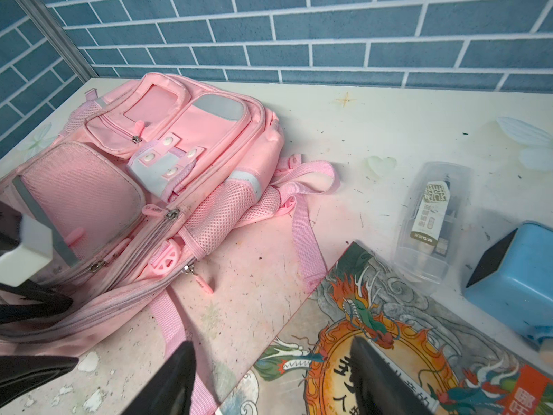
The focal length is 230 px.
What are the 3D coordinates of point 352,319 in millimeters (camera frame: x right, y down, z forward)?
(68, 95, 209)

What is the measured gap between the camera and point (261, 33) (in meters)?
0.417

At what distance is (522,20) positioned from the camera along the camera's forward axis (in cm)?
30.2

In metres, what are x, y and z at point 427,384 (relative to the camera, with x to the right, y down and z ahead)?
(0.116, 0.128, 0.179)

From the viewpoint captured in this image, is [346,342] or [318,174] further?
[318,174]

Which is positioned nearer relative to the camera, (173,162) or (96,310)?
(96,310)

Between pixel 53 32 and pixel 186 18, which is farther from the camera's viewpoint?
pixel 53 32

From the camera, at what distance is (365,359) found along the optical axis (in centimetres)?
7.9

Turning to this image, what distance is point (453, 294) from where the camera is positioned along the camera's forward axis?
21.1 centimetres

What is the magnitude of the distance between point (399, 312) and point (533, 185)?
0.649ft

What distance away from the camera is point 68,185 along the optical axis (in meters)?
0.286

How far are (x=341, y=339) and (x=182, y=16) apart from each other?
1.819 feet

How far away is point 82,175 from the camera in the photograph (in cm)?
29.4

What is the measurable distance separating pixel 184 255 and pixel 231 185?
79 millimetres

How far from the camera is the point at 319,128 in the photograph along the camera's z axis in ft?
1.170

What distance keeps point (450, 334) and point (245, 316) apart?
0.584 feet

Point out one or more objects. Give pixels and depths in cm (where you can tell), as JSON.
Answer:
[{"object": "dragon-cover book", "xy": [398, 341], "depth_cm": 19.6}, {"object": "blue case", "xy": [542, 280], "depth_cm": 15.8}, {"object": "clear plastic box", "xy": [430, 222]}]

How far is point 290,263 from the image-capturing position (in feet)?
0.823
